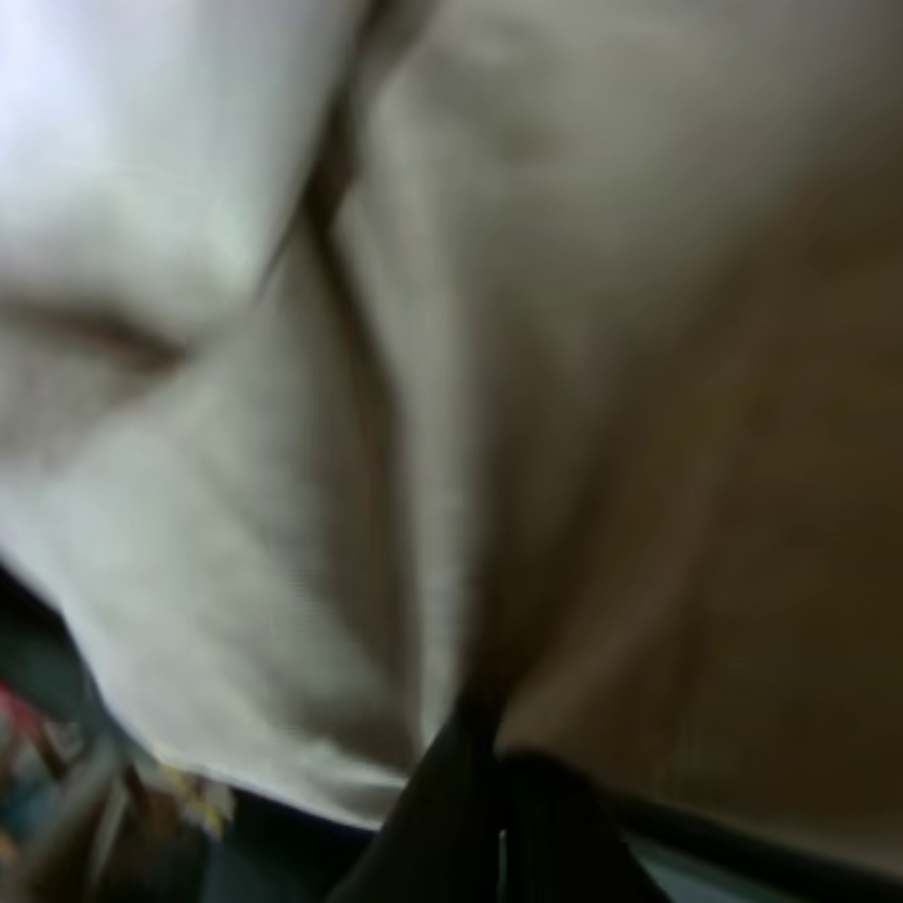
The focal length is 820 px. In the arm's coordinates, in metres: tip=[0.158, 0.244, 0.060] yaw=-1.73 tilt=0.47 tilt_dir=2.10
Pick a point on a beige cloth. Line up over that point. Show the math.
Beige cloth: pixel (583, 427)
Spot straight below the gripper: (632, 436)
Offset right in the picture ≈ -0.008 m
Offset up in the picture ≈ 0.000 m
Picture right, in the arm's axes = (cos(yaw), sin(yaw)) = (cos(-1.73), sin(-1.73)) = (-0.159, -0.987)
Picture up, in the arm's axes = (-sin(yaw), cos(yaw)) = (0.987, -0.159)
Move = offset right × picture right + offset up × picture up = -0.008 × (-0.159, -0.987) + 0.000 × (0.987, -0.159) = (0.001, 0.008) m
Goal = tip + move = (0.158, 0.244) + (0.001, 0.008) = (0.159, 0.252) m
Distance to move = √(0.001² + 0.008²) = 0.008 m
Lined up before moving (within 0.02 m)? 0.008 < 0.02, so yes
